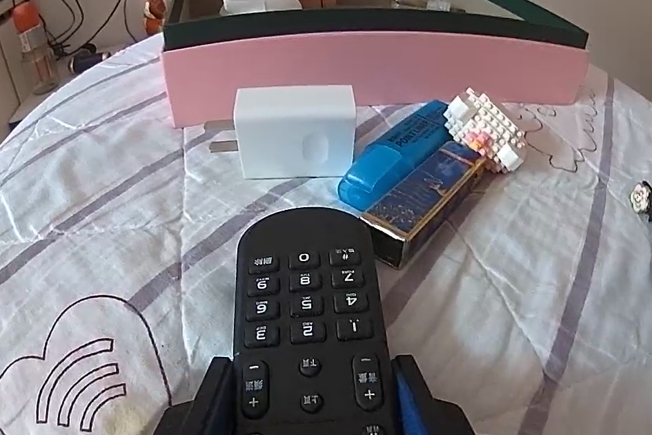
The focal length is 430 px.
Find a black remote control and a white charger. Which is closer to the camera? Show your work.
Black remote control: pixel (311, 427), depth ≈ 9.9 cm
White charger: pixel (295, 141), depth ≈ 16.9 cm
Comparison: 9.9 < 16.9
Answer: black remote control
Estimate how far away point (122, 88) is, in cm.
25.4
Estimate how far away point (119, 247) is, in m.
0.15
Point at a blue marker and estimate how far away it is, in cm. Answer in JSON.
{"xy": [390, 157], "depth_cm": 17.2}
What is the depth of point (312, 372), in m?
0.11
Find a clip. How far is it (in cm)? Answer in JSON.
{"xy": [646, 201], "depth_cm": 16.5}
